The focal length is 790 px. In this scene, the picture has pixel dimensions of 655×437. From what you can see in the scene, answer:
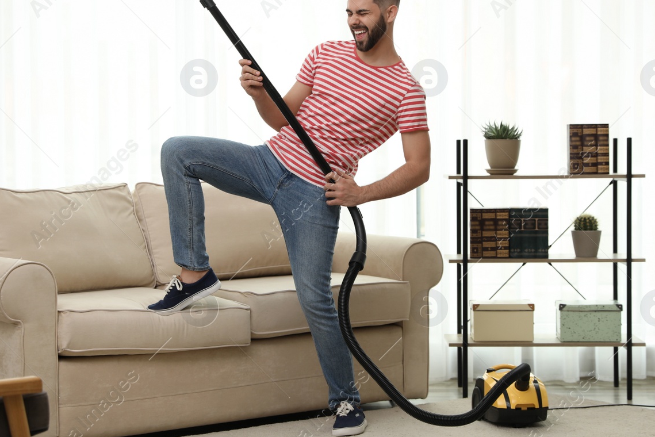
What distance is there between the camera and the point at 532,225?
3.45 metres

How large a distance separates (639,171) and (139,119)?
2.43 m

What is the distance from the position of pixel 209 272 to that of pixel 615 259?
183 centimetres

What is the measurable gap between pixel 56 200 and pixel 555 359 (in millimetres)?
2400

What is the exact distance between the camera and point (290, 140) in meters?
2.60

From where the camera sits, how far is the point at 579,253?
137 inches

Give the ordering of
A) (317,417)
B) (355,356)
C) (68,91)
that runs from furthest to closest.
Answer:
(68,91) → (317,417) → (355,356)

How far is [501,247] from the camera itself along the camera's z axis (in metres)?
3.45

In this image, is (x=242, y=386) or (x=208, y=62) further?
(x=208, y=62)

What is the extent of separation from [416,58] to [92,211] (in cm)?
170

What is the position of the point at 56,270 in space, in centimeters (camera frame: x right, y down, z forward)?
(-99, 19, 288)

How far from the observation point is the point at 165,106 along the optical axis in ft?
12.3

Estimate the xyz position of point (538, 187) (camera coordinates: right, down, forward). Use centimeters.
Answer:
(102, -15, 382)

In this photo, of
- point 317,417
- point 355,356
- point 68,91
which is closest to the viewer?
point 355,356

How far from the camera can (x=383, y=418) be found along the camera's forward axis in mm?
2897

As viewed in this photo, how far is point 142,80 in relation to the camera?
375 cm

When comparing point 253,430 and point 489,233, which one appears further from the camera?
point 489,233

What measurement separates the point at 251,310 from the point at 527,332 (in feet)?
4.35

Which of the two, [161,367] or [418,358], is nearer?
[161,367]

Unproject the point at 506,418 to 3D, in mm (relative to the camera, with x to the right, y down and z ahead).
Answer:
(619, 691, 2768)

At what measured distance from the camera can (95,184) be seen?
3230mm

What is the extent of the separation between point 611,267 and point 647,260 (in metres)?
0.17

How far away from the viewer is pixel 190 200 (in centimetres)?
249
